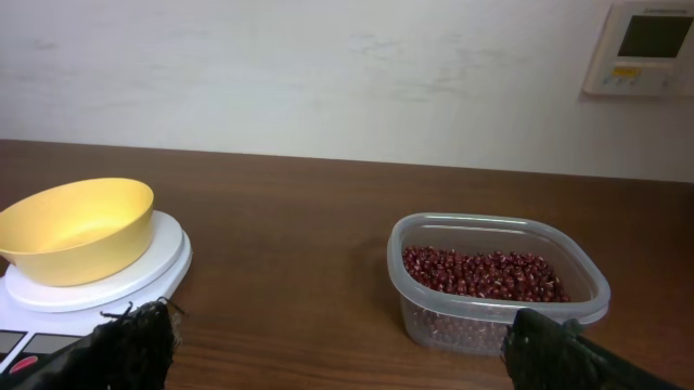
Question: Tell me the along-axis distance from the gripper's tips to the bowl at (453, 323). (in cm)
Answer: 12 centimeters

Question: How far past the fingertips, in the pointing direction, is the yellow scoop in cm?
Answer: 22 centimeters

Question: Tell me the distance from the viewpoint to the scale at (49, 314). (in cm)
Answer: 28 centimeters

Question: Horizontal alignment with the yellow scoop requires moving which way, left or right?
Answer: Left

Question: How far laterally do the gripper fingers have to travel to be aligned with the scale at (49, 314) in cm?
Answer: Left: 23 centimeters

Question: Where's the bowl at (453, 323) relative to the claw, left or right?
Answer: Right

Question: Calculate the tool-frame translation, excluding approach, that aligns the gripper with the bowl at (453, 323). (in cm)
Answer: Right: 8 centimeters, down: 12 centimeters

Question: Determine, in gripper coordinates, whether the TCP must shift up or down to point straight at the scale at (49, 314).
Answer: Down

